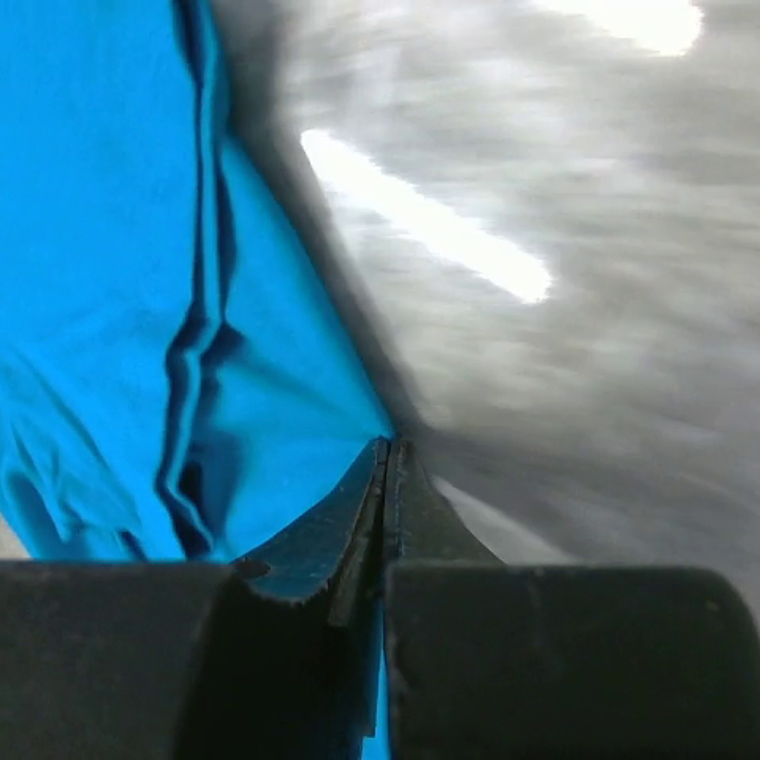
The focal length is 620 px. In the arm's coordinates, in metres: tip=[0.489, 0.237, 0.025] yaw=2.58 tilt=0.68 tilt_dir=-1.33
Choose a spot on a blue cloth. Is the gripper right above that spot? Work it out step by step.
Blue cloth: pixel (110, 296)
Spot straight below the gripper: (399, 446)
Error right in the image ≈ -0.095 m
Error up in the image ≈ 0.025 m
Image right, in the arm's axes = (cos(yaw), sin(yaw)) = (cos(2.58), sin(2.58)) = (-0.846, 0.533)
Image up, in the arm's axes = (-sin(yaw), cos(yaw)) = (-0.533, -0.846)
Move = error right × image right + error up × image up = -0.095 × (-0.846, 0.533) + 0.025 × (-0.533, -0.846) = (0.067, -0.072) m
Target = tip + move = (0.489, 0.237) + (0.067, -0.072) = (0.556, 0.165) m
Length of the move = √(0.067² + (-0.072)²) = 0.098 m
Lined up (within 0.02 m)? 0.098 ≥ 0.02, so no
